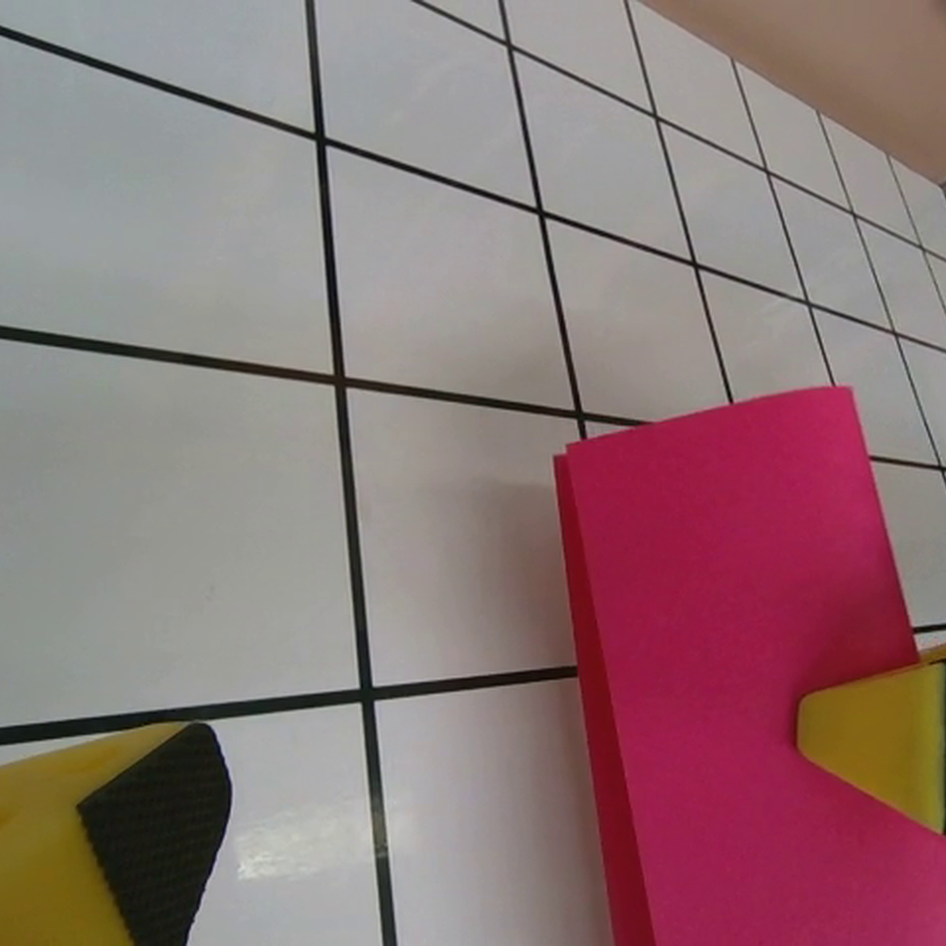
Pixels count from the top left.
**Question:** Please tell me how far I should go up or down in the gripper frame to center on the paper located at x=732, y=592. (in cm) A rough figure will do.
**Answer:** down: 5 cm

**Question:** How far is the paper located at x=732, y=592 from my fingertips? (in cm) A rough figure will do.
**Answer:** around 12 cm

